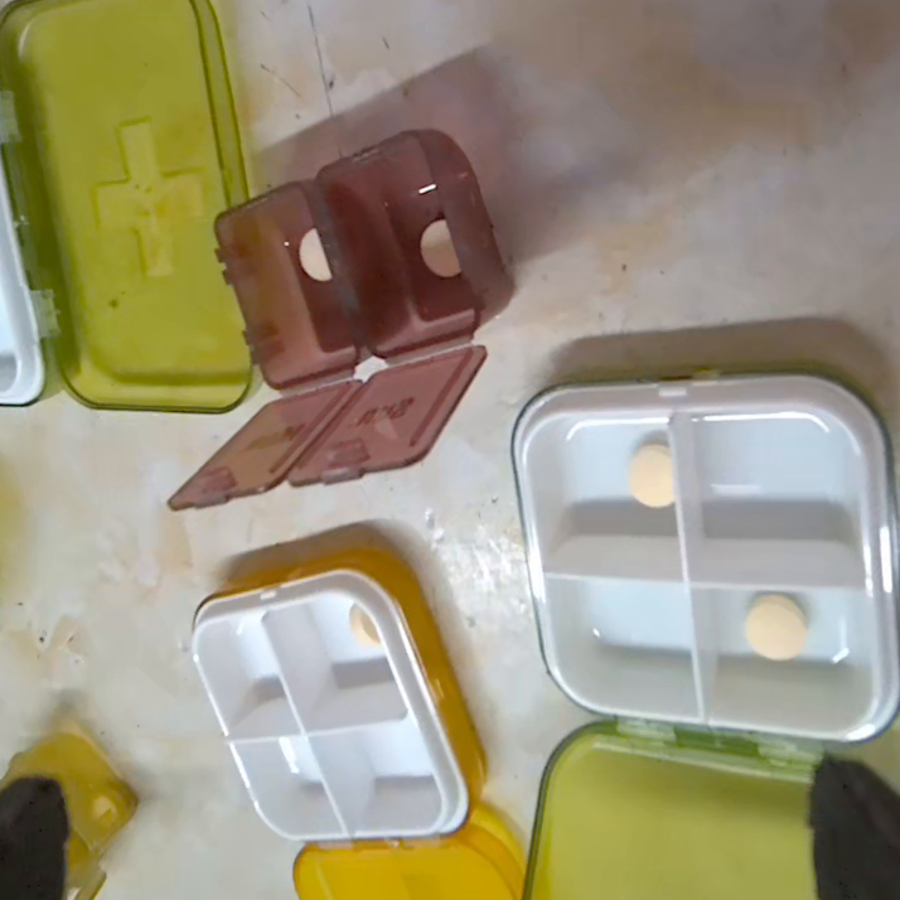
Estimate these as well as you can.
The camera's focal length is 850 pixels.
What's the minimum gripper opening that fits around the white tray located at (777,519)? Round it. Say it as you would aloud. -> seven centimetres
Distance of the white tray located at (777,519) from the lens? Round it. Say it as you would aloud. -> sixteen centimetres
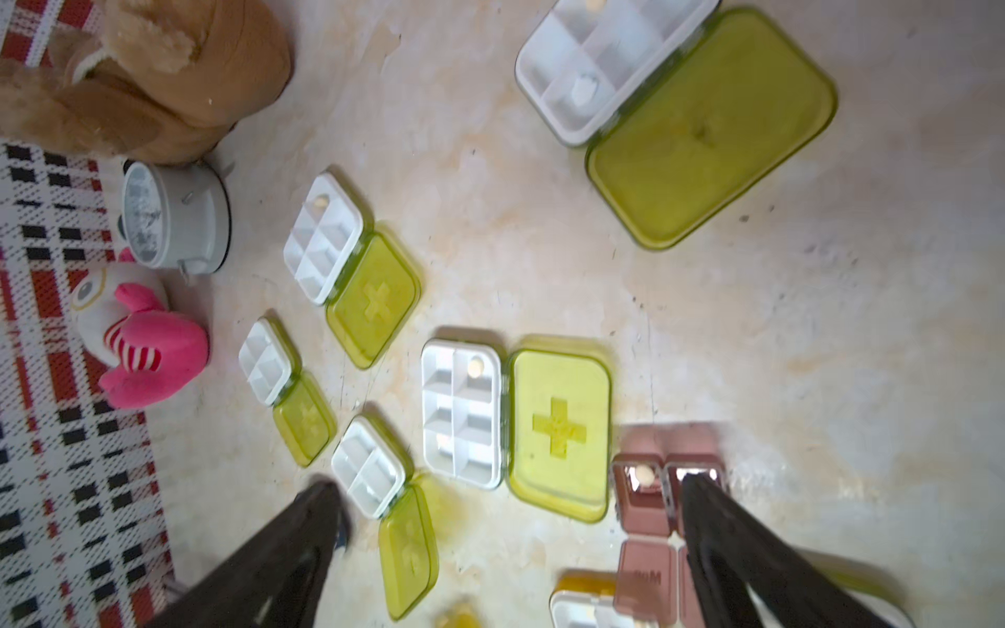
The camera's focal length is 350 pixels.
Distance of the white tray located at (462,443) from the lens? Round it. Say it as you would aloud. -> twenty-five centimetres
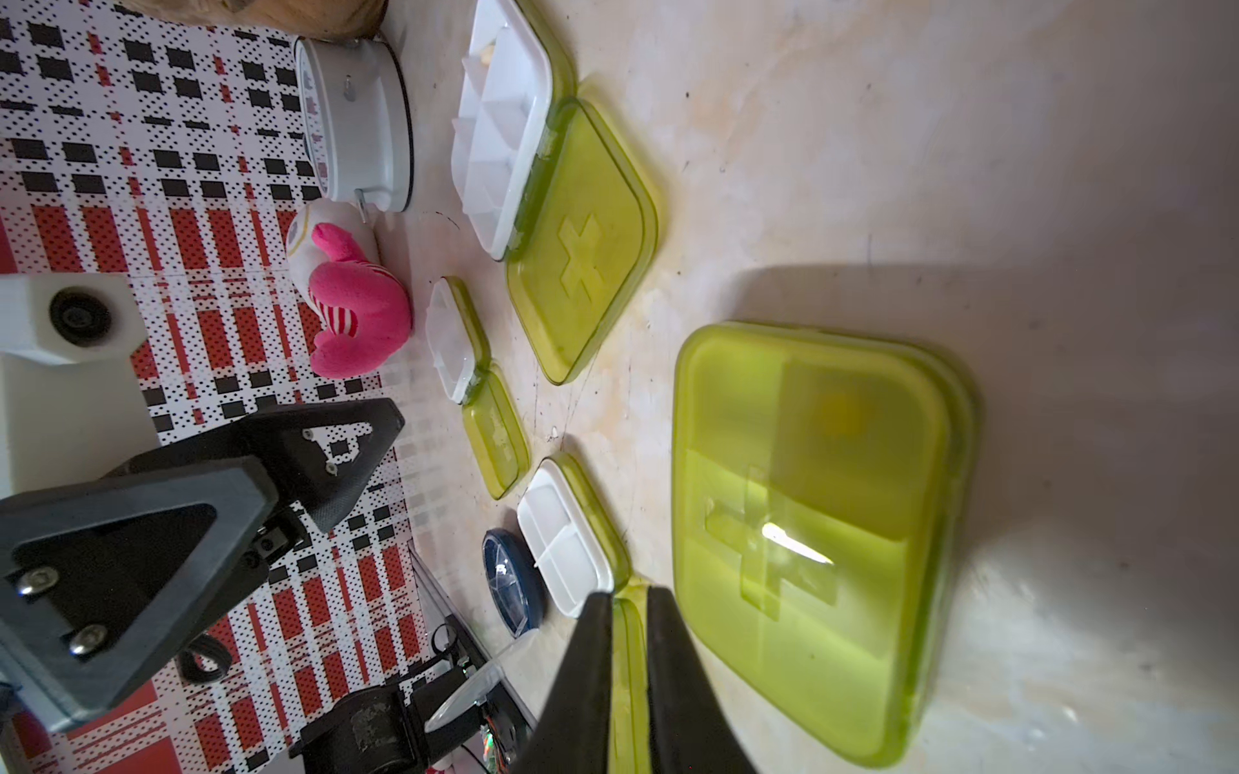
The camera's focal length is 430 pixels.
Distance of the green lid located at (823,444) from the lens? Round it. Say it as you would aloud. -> ten centimetres
